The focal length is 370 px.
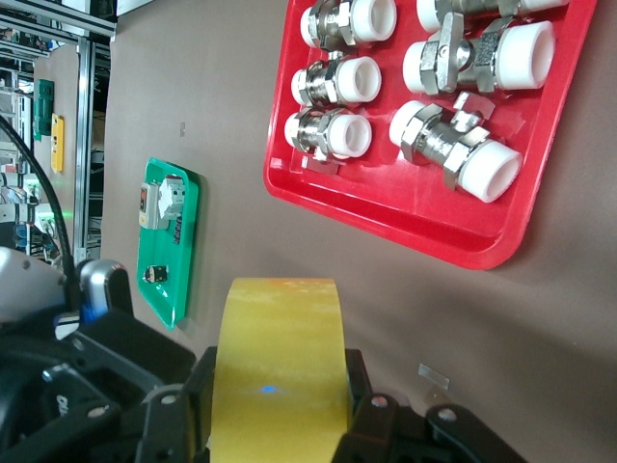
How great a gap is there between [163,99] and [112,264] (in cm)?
70.3

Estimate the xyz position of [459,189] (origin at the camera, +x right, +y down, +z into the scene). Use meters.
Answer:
(0.113, -0.033, 0.283)

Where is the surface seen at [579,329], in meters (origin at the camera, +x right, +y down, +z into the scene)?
(0.185, 0.066, 0.254)

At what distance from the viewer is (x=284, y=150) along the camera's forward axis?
0.49m

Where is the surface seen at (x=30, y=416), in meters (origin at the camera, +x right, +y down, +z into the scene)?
(-0.161, 0.105, 0.213)

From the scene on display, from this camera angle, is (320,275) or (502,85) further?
(320,275)

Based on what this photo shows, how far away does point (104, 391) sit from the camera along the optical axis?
207 mm

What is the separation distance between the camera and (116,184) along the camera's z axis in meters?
1.23

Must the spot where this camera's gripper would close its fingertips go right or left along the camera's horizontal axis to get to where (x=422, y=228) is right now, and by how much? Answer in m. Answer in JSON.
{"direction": "right", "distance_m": 0.110}

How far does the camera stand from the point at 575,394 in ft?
0.84

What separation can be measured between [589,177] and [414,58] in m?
0.15

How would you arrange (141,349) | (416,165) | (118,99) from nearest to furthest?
(141,349) → (416,165) → (118,99)

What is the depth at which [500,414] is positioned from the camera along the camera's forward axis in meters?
0.29

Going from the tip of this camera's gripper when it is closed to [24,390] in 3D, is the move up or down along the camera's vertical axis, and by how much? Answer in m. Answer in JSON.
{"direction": "down", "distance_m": 0.031}

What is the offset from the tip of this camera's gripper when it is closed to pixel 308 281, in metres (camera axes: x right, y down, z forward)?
(0.009, -0.038, 0.008)

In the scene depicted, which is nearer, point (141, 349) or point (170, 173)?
point (141, 349)

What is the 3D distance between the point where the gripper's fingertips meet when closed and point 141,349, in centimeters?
10.2

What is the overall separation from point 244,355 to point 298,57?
409 millimetres

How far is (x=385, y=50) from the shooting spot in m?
0.37

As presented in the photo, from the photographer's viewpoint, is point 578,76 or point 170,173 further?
point 170,173

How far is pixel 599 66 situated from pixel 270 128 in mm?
350

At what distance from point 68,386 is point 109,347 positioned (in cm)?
3.5

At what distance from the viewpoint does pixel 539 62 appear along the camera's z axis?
0.24 metres

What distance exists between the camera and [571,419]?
259 millimetres

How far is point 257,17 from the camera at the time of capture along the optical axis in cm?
55.9

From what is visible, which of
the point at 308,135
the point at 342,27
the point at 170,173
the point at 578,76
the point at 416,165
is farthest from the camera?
the point at 170,173

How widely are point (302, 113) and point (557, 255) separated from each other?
281 mm
